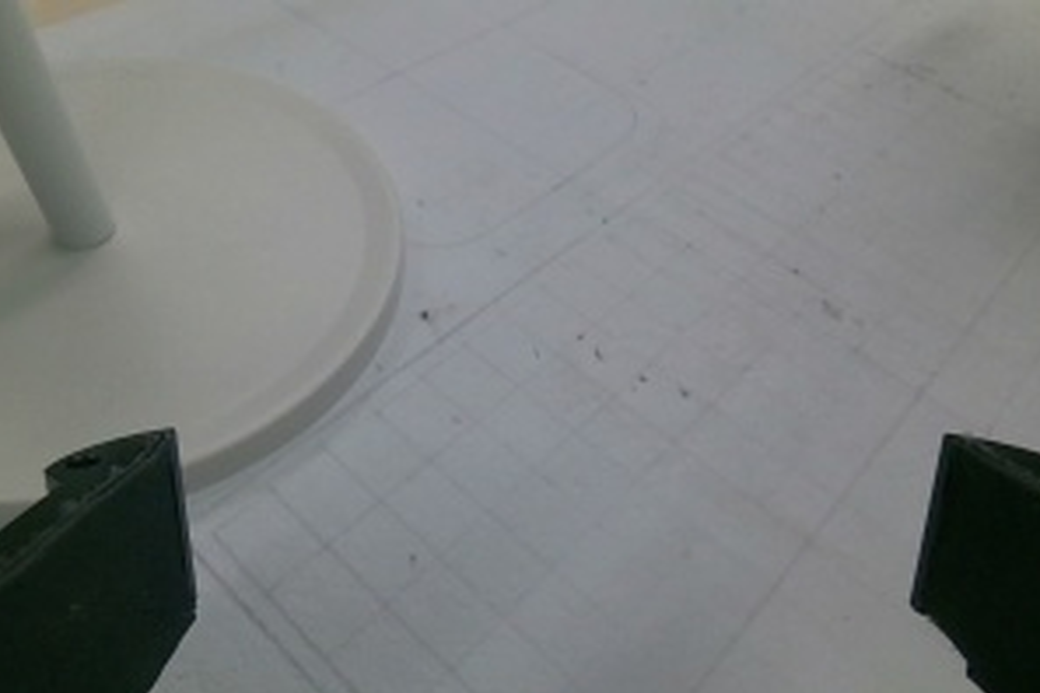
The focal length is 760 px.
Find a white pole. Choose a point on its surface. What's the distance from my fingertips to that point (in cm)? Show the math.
Where the fingertips would meet: pixel (547, 461), depth ≈ 11.2 cm
White pole: pixel (50, 166), depth ≈ 22.1 cm
Ahead = object depth − fingertip depth = 22.1 − 11.2 = 10.9 cm
Right of the fingertips ≈ -13.5 cm
Down from the fingertips ≈ -8.0 cm
Distance = √(ahead² + right² + down²) = √(10.9² + (-13.5)² + (-8.0)²) = 19.1 cm
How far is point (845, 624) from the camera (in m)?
0.202
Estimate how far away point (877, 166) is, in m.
0.327
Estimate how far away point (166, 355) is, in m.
0.223
